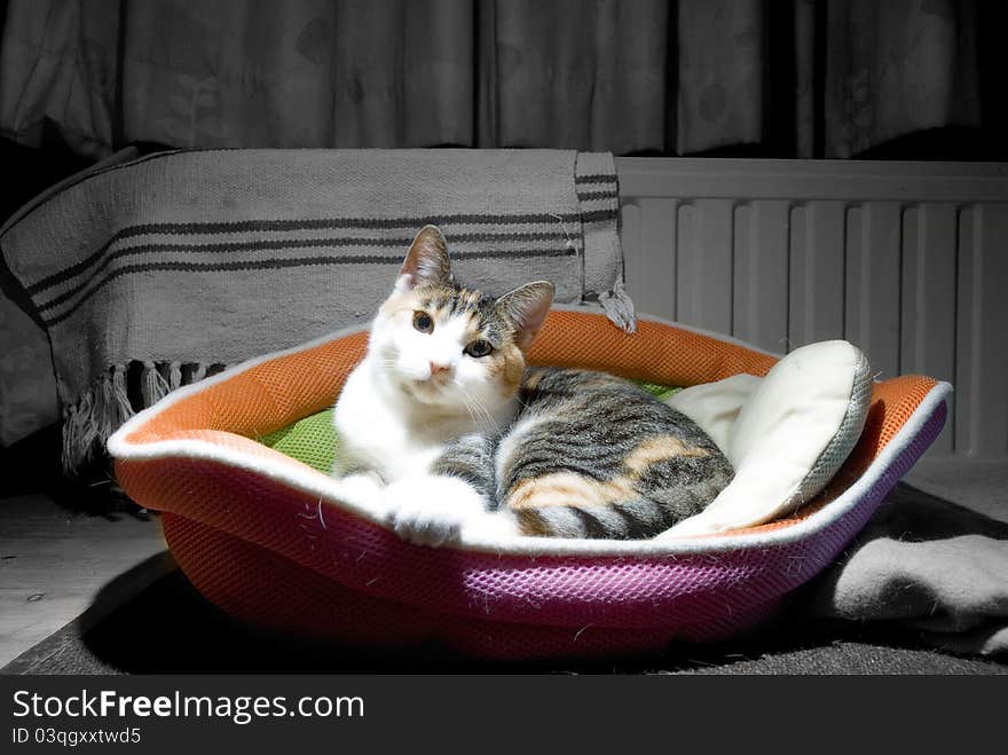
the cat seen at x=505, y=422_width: 278 millimeters.
